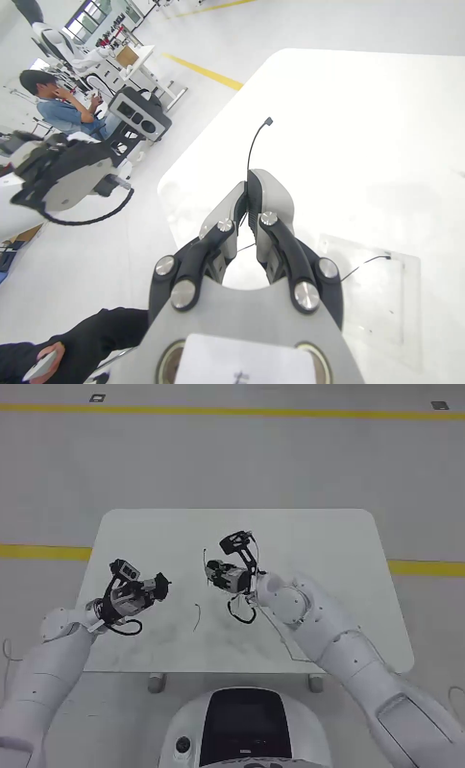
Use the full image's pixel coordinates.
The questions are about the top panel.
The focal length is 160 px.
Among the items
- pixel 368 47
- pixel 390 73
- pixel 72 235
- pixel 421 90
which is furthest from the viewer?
pixel 72 235

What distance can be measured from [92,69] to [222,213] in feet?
9.894

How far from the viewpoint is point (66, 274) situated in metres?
1.856

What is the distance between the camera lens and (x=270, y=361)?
4.4cm

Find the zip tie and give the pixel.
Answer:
(268, 122)

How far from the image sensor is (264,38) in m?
1.951

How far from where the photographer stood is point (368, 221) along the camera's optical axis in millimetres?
222

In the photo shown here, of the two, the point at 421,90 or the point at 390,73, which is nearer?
the point at 421,90

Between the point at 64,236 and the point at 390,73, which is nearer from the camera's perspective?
the point at 390,73

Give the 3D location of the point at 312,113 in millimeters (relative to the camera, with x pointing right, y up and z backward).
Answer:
(141, 140, -345)

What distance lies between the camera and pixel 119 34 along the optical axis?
4.297 metres

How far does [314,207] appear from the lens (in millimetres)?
264

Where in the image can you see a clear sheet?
(402, 291)

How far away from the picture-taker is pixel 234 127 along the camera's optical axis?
45.5cm

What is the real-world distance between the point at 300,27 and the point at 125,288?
2928mm

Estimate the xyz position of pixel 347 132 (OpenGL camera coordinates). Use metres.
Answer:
(0.181, 0.084, -0.291)

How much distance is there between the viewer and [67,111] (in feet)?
5.251

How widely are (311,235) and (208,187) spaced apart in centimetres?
25.8

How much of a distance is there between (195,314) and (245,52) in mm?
2589
